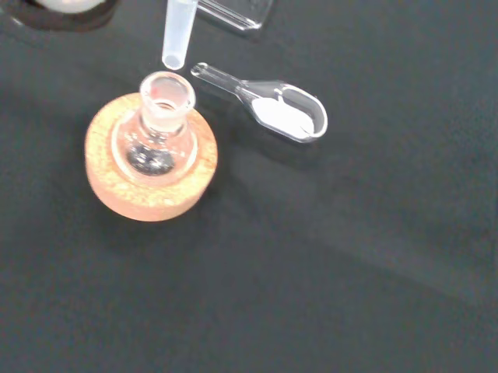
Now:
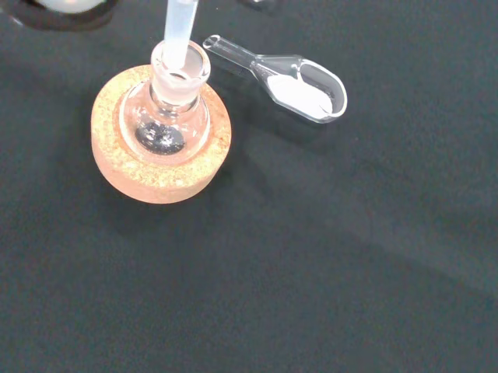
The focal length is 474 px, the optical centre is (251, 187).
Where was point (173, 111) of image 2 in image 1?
[162, 136]
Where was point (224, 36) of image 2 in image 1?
[211, 64]
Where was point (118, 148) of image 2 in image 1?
[111, 171]
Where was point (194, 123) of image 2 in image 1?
[181, 146]
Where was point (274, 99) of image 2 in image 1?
[258, 120]
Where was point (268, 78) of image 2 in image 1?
[253, 101]
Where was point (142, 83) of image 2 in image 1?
[133, 111]
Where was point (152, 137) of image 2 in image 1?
[143, 160]
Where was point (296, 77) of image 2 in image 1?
[278, 100]
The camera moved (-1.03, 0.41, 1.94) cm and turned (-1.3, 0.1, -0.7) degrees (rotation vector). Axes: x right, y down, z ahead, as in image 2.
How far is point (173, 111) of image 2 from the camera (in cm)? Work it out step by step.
Match in image 1: (162, 136)
Lens distortion: small
With the camera's turn undone = (162, 136) rotated by (1.3, -0.1, 0.7) degrees = (162, 124)
Shift in y = 124 - 111 = 13 px
Pixels from centre = 124 - 187 = -63 px
Depth = (focal length · move down - pixels from centre · move ahead) / shift = (474 · 0.41 - (-63) · 1.94) / 13 = (194.34 - (-122.22)) / 13 = 316.56 / 13 = 24.4 cm
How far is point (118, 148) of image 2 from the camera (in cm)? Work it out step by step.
Match in image 1: (111, 171)
Lens distortion: small
With the camera's turn undone = (111, 171) rotated by (1.3, -0.1, 0.7) degrees = (110, 158)
Shift in y = 158 - 148 = 10 px
Pixels from centre = 158 - 187 = -29 px
Depth = (focal length · move down - pixels from centre · move ahead) / shift = (474 · 0.41 - (-29) · 1.94) / 10 = (194.34 - (-56.26)) / 10 = 250.6 / 10 = 25.1 cm
